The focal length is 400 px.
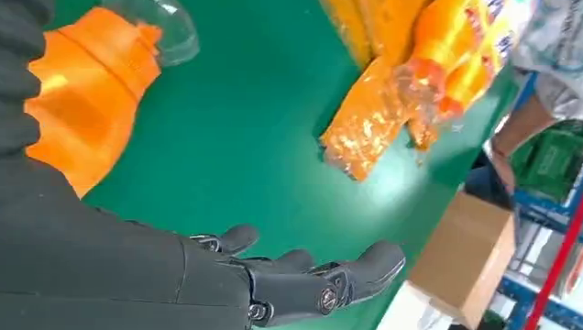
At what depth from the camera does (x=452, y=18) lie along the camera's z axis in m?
0.430

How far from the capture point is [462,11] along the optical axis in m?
0.433

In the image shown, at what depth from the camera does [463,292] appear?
2.291 ft

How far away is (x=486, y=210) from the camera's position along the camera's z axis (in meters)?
0.740

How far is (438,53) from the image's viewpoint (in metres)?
0.425

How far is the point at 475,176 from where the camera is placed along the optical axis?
31.49 inches

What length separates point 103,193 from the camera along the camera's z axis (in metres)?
0.281

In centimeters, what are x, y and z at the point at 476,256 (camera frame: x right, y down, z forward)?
(33.9, 16.7, 71.3)

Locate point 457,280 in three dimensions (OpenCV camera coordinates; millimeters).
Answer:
(303, 211, 710)

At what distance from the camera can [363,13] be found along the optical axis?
1.312 ft

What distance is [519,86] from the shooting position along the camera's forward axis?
0.822 metres
